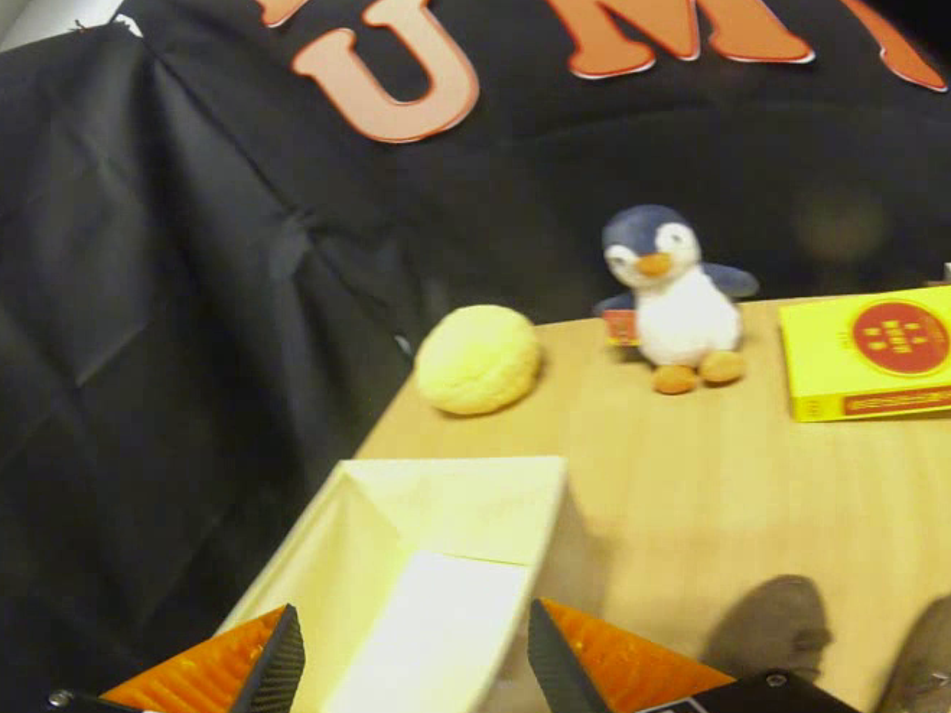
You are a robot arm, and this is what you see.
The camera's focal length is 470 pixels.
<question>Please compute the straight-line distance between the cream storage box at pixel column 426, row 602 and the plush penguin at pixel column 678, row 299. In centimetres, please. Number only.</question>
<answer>43.0</answer>
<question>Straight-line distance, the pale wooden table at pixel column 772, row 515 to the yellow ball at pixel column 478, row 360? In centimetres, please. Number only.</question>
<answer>38.1</answer>
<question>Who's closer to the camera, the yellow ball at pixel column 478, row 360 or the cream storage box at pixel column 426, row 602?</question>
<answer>cream storage box</answer>
